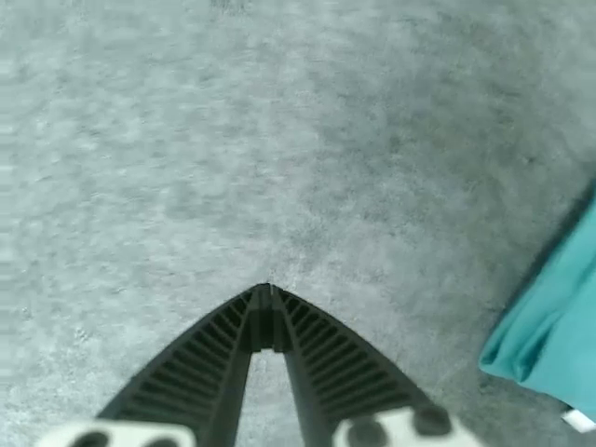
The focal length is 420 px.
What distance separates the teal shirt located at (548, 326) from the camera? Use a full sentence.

From the viewpoint of this photo, the teal shirt located at (548, 326) is 223 millimetres away.

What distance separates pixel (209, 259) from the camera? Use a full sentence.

From the viewpoint of this photo, pixel (209, 259) is 226 millimetres away.

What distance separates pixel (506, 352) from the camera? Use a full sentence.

From the viewpoint of this photo, pixel (506, 352) is 228 millimetres away.

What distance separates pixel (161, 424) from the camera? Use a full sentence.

From the viewpoint of this photo, pixel (161, 424) is 78 millimetres away.

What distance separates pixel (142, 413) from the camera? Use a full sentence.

From the viewpoint of this photo, pixel (142, 413) is 80 millimetres away.

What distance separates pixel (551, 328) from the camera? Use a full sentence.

From the viewpoint of this photo, pixel (551, 328) is 223 millimetres away.

